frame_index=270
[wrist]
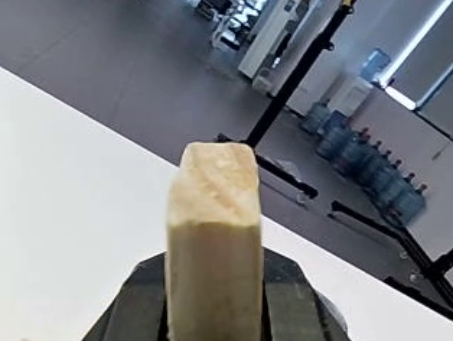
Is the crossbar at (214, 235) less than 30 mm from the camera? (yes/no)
No
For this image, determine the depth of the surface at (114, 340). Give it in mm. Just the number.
63
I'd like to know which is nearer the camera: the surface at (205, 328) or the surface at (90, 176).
surface at (205, 328)
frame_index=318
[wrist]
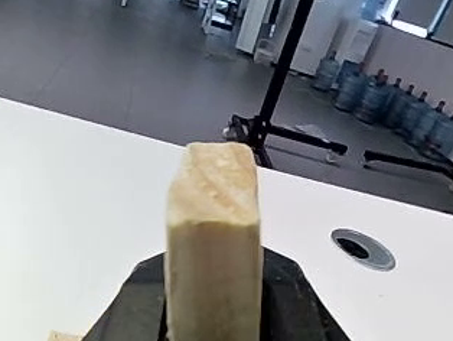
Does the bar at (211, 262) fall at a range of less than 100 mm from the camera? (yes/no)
Yes
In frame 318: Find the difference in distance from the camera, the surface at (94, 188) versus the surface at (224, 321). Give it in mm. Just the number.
273
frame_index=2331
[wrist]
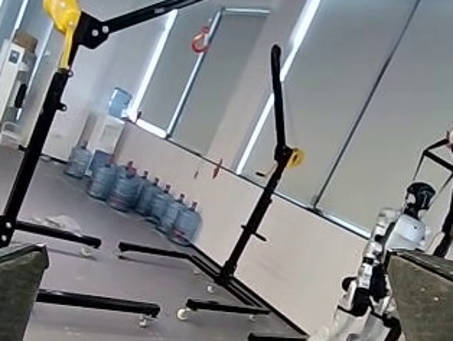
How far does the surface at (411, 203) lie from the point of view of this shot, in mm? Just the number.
2268
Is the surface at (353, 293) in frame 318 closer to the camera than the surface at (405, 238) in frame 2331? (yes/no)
Yes
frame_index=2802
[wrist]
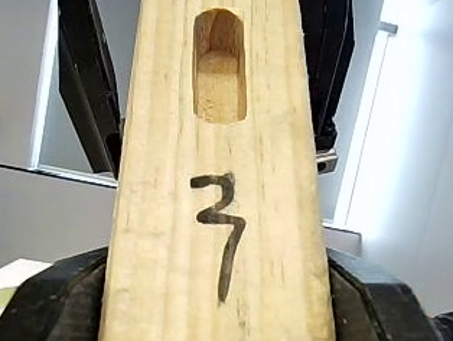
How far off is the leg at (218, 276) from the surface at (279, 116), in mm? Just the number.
36
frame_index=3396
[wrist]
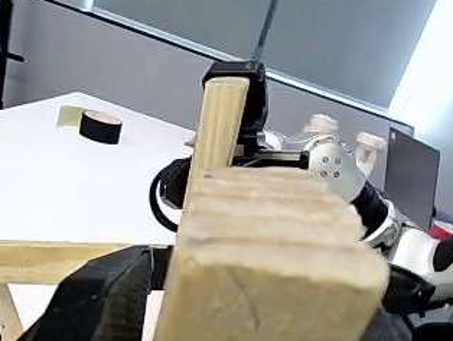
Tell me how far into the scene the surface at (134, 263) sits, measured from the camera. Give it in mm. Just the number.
87
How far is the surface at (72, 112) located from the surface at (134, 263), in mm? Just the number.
1033
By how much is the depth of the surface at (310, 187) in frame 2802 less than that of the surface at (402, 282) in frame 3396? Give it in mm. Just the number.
331
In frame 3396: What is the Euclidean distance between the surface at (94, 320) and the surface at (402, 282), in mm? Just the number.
406
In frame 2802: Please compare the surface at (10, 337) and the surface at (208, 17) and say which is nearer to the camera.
surface at (10, 337)
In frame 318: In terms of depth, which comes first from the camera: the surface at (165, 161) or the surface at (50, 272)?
surface at (50, 272)
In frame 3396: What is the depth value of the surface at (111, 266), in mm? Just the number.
84
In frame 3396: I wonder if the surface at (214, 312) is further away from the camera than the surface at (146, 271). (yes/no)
No
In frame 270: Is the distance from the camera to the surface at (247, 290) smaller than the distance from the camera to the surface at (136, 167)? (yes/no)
Yes
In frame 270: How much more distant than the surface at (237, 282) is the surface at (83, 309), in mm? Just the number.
177
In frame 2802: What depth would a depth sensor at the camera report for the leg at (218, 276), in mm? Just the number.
73
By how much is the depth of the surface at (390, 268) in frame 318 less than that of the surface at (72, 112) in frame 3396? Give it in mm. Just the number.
685
